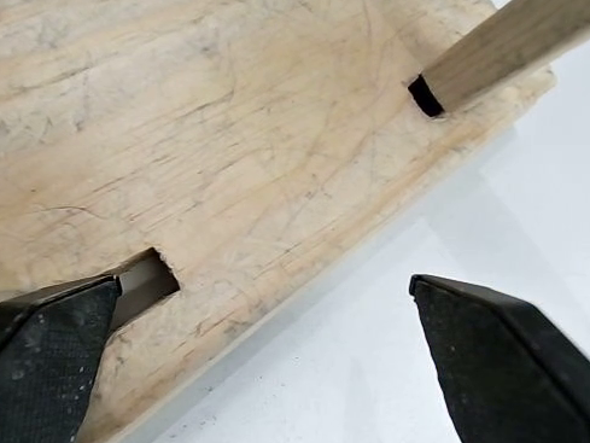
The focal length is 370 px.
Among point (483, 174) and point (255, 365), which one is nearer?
point (255, 365)

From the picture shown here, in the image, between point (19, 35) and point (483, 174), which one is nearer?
point (19, 35)

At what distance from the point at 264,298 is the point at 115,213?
47 millimetres

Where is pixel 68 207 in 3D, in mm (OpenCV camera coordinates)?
(-61, -4, 96)

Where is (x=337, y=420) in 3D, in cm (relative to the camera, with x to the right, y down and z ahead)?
(1.3, 6.3, 11.1)

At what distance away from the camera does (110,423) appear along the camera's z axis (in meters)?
0.079

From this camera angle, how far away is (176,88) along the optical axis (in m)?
0.116

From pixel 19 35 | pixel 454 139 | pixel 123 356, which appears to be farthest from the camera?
pixel 454 139

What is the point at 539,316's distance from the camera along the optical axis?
2.65 inches

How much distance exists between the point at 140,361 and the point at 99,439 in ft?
0.062

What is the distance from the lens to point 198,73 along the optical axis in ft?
0.395

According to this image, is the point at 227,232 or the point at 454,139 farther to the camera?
the point at 454,139

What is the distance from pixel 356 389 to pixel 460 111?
10.8 centimetres

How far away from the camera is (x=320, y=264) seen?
10.7 cm

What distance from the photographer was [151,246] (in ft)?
0.320

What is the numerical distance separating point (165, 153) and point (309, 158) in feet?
0.144

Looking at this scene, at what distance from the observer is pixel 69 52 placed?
0.362ft

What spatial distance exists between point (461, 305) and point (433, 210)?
0.078 m

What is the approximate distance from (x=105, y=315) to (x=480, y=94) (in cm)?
13.2

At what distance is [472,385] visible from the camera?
0.073 m

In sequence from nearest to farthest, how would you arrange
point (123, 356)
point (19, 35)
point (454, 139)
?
1. point (123, 356)
2. point (19, 35)
3. point (454, 139)

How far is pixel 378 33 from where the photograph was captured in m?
0.147

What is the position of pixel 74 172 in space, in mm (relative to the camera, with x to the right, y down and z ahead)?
(-61, -14, 99)
